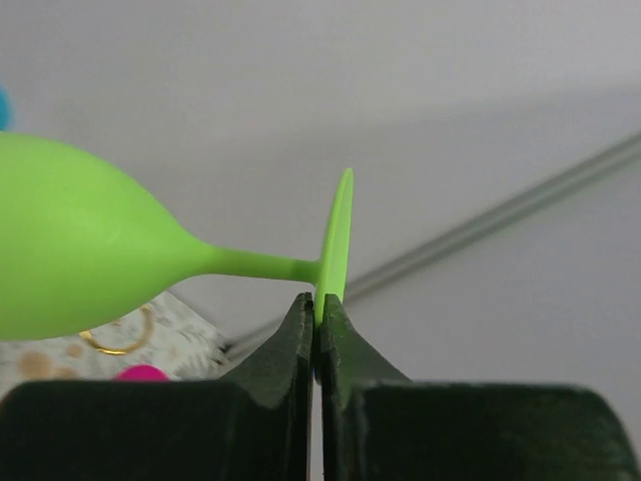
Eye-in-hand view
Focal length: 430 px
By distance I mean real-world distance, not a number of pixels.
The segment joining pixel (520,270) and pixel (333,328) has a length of 60.9 cm.
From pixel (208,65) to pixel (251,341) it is 50.5 cm.
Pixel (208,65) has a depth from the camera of 53.3 cm.
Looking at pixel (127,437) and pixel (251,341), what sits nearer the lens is pixel (127,437).
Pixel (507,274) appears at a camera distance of 64.4 cm.
